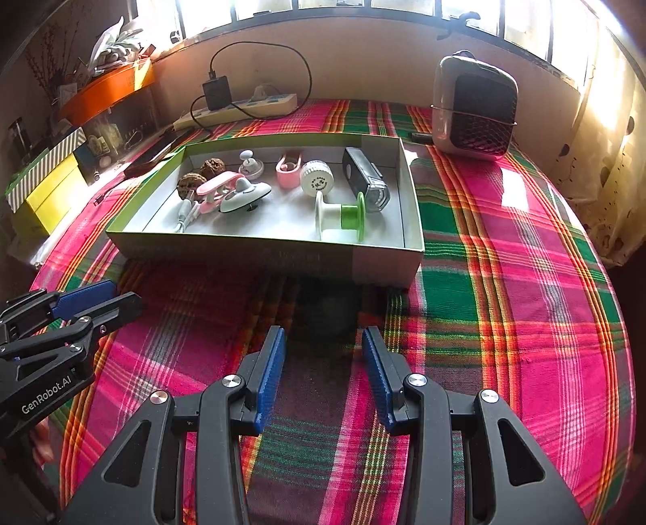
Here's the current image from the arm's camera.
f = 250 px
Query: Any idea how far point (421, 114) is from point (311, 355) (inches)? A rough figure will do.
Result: 18 in or so.
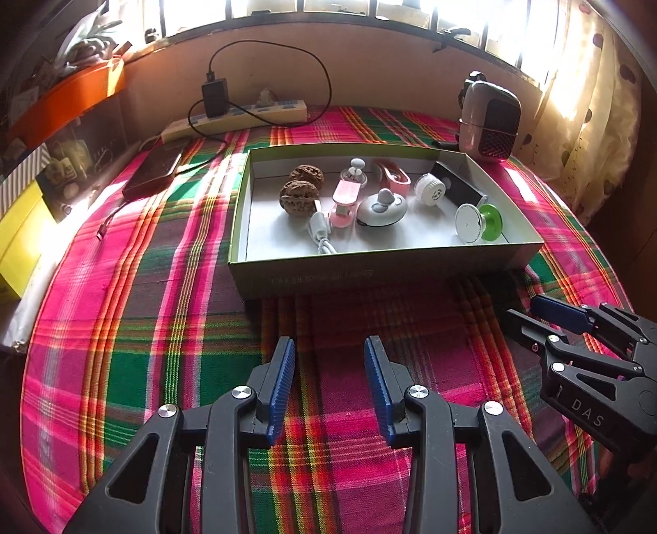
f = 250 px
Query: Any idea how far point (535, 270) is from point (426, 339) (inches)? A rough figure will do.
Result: 6 in or so.
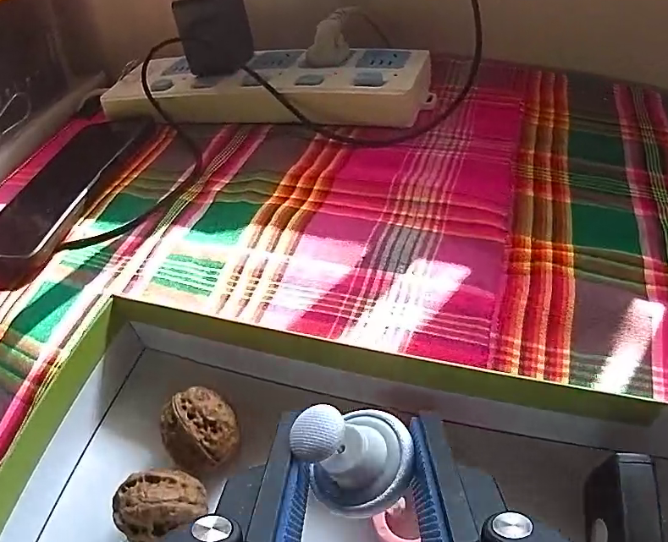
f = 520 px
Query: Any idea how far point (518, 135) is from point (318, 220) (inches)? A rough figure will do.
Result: 6 in or so.
